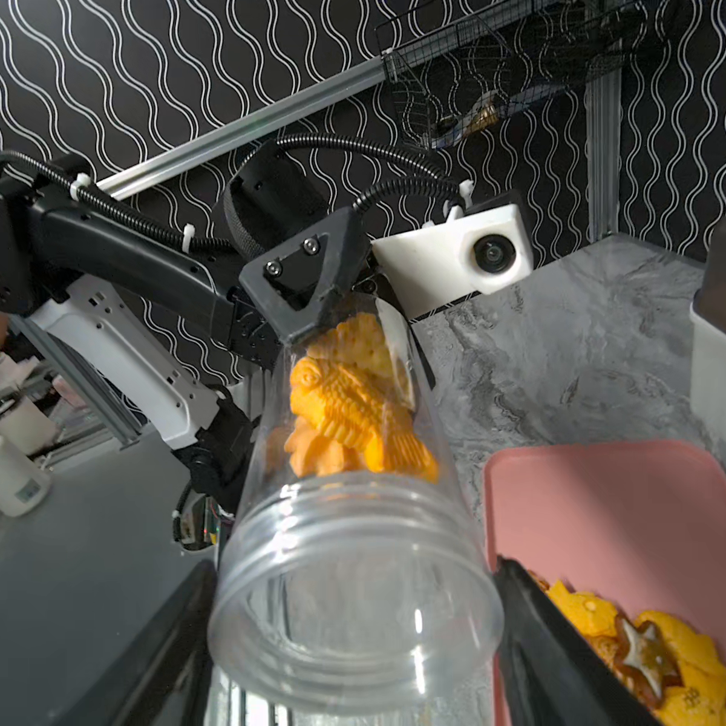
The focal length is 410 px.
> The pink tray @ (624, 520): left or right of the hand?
right
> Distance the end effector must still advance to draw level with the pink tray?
~22.2 cm
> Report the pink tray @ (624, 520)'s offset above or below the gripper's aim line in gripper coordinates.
down 21.8 cm
